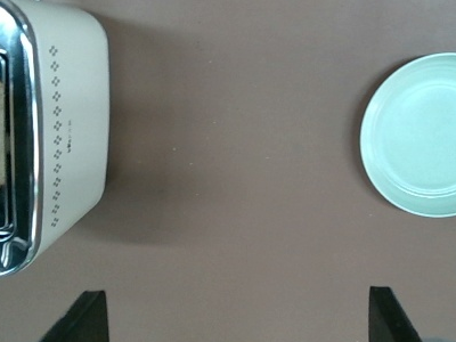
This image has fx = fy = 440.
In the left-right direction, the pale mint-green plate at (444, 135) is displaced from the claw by 22 cm to the right.
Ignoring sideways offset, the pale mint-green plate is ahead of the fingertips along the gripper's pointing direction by 38 cm.
